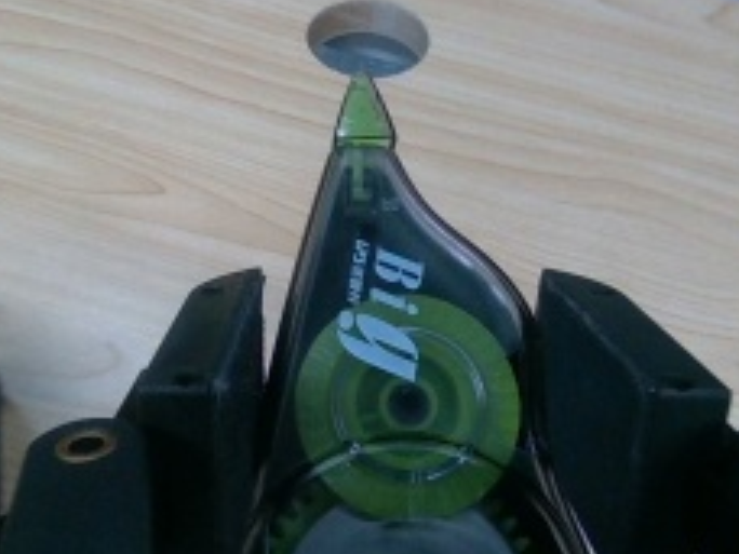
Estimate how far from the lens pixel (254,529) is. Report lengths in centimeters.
7.7
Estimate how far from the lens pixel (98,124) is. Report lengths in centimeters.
25.4
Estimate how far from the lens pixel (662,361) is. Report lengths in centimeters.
7.7
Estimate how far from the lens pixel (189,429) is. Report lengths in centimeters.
7.1
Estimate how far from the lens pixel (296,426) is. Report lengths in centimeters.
8.0
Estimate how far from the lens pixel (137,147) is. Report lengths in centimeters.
24.9
